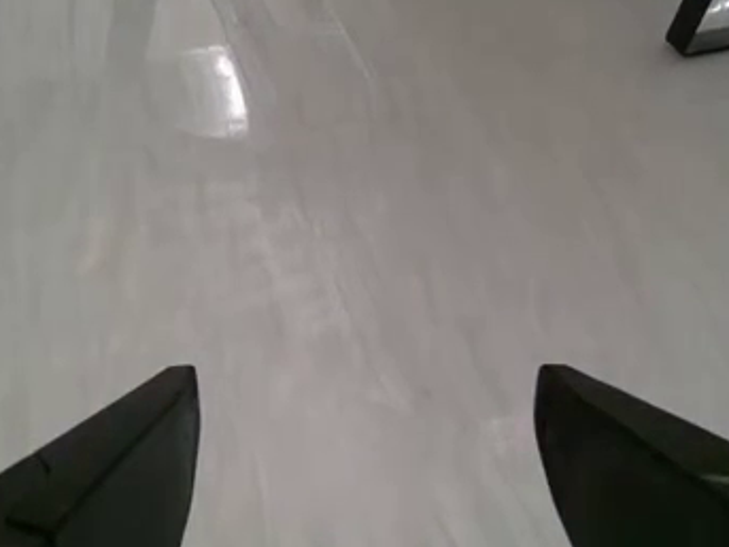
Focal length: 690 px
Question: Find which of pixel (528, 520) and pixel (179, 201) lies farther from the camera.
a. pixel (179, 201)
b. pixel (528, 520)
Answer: a

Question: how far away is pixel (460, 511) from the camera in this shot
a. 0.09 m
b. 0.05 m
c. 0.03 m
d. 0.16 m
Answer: d

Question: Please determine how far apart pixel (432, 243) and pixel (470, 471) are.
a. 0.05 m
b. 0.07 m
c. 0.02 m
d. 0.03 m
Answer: b

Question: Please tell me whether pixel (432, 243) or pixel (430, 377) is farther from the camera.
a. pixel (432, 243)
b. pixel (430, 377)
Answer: a

